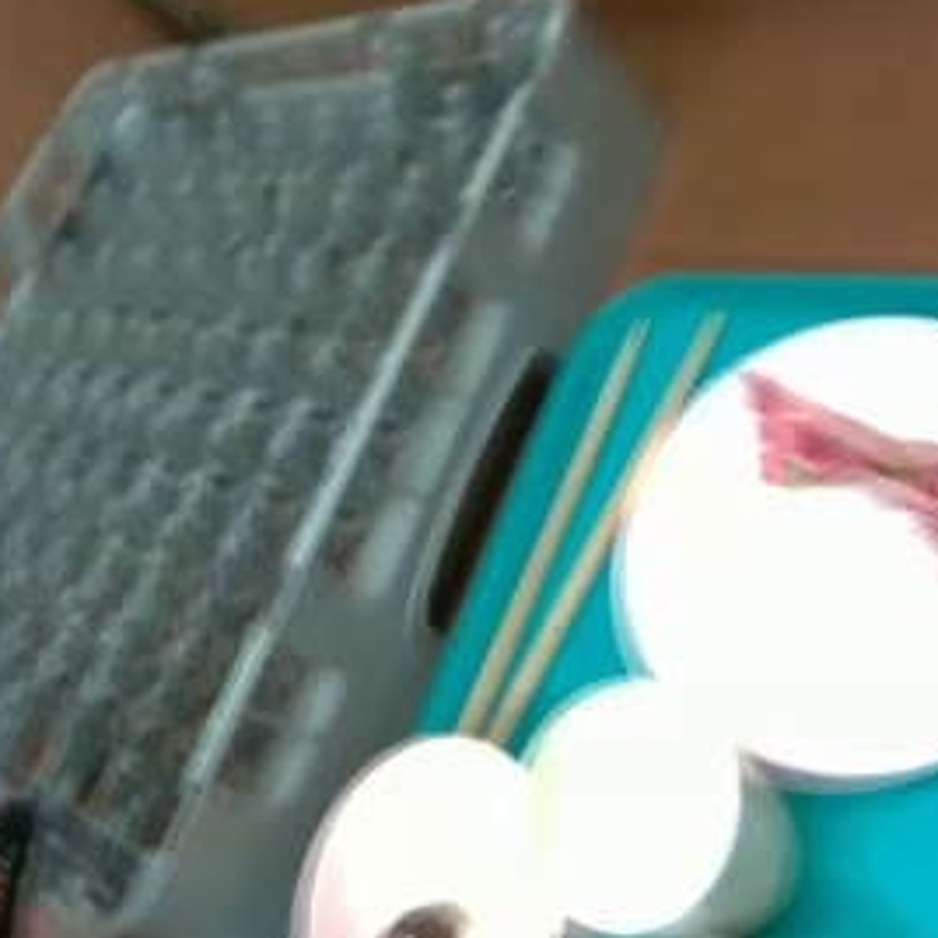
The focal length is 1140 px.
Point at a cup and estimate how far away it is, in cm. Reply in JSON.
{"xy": [663, 838], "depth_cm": 35.7}
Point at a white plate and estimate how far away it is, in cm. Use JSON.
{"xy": [873, 659], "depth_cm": 42.1}
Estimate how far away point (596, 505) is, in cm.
53.0
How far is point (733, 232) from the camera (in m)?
0.576
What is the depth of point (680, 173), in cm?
61.8
